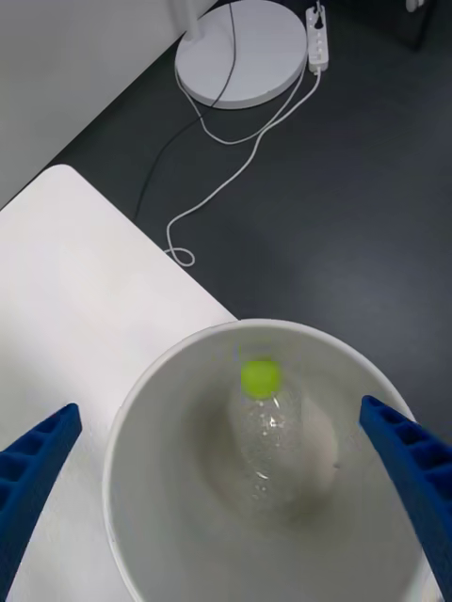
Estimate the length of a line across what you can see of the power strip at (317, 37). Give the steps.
Actual span ≈ 7.9 cm
Edges: (307, 38), (327, 37)
Span in the image = sqrt((327 - 307)^2 + (38 - 37)^2) = 20 px
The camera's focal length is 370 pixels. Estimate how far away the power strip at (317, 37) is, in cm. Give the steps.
Depth = focal length * actual span / span in the image = 370 * 7.9 / 20 = 146.2 cm
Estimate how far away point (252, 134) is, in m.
1.452
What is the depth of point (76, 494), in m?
0.469
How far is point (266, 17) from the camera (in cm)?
157.4
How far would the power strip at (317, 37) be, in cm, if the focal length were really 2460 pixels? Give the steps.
Depth = focal length * actual span / span in the image = 2460 * 7.9 / 20 = 971.7 cm
